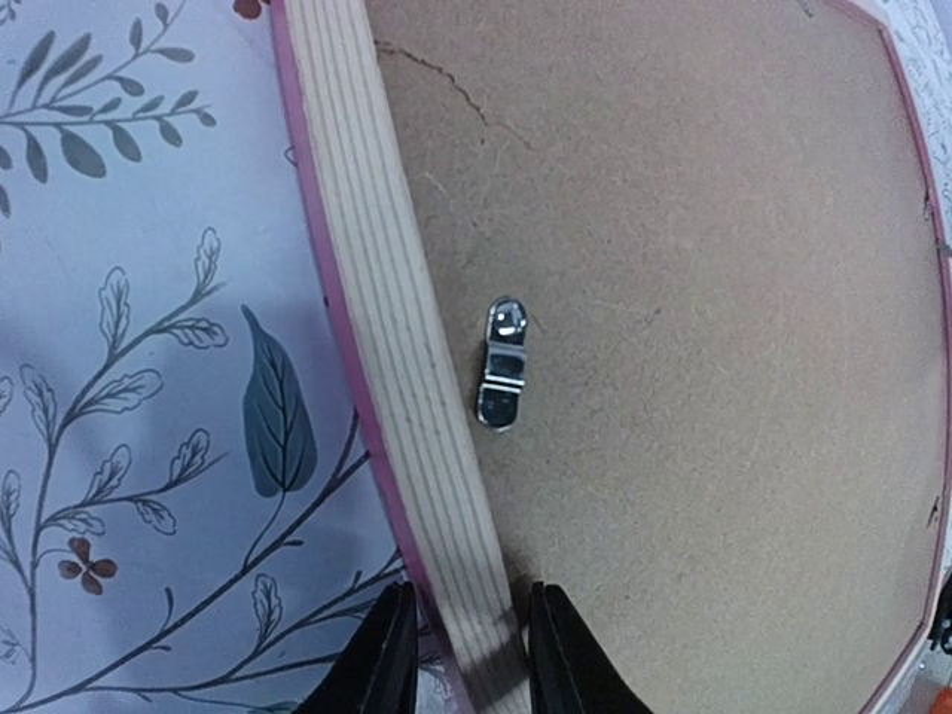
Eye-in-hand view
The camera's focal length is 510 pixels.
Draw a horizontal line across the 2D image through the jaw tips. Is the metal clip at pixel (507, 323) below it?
No.
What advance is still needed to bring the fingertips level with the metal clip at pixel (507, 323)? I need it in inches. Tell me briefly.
1.0 inches or so.
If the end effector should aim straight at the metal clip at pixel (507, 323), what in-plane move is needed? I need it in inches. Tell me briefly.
0.2 inches right and 2.0 inches up should do it.
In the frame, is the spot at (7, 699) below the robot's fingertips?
Yes.
